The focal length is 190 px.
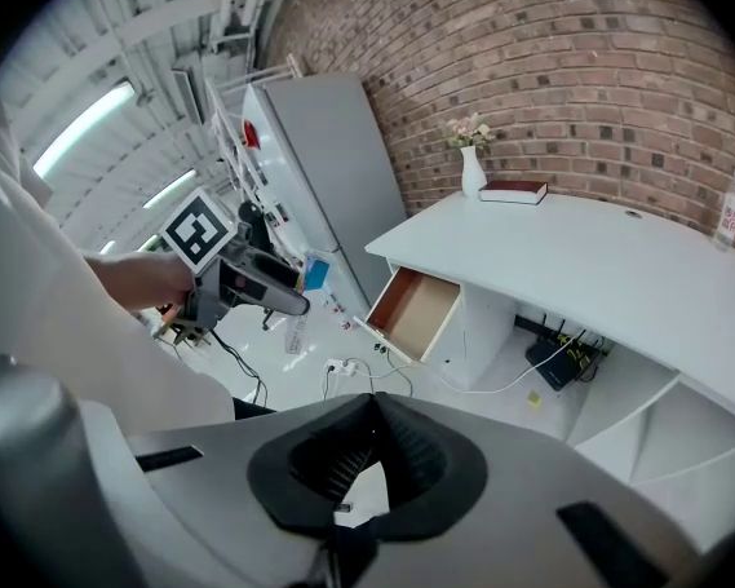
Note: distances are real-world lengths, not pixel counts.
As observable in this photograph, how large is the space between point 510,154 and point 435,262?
660 mm

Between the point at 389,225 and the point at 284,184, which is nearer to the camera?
the point at 284,184

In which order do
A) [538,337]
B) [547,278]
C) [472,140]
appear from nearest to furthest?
1. [547,278]
2. [472,140]
3. [538,337]

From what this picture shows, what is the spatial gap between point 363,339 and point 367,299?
1.222ft

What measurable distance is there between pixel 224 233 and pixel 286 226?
1361mm

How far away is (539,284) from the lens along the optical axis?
303 mm

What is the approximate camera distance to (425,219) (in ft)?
2.446

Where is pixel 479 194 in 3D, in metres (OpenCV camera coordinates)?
(0.464, -0.412, 0.687)

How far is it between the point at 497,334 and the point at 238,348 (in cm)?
254.5

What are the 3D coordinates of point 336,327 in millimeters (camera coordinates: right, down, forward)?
(-275, 298, 1698)

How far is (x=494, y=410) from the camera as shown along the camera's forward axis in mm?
761

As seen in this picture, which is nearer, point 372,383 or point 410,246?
point 410,246

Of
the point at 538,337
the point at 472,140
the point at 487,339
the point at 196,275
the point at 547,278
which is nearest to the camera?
the point at 196,275

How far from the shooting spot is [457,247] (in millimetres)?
505

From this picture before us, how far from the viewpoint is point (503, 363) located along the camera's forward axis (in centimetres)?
90.3

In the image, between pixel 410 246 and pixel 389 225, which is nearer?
pixel 410 246

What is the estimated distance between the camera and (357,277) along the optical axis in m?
1.175

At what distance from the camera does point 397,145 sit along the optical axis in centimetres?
100.3

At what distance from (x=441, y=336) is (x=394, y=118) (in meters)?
1.178

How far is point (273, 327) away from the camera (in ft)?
6.810

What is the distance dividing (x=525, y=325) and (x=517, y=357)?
214 mm

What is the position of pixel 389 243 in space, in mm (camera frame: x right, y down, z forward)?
(78, -180, 680)

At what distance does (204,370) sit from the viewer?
1983 mm
